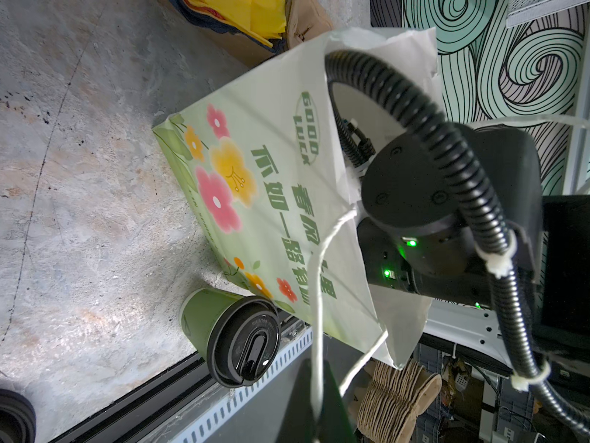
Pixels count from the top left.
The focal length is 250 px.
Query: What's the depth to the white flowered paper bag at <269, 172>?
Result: Approximately 6.2 inches.
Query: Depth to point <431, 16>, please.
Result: Approximately 23.2 inches.
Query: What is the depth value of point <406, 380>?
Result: Approximately 24.4 inches.
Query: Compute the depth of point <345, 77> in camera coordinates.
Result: Approximately 3.4 inches.
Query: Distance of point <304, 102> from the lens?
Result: Approximately 4.3 inches.
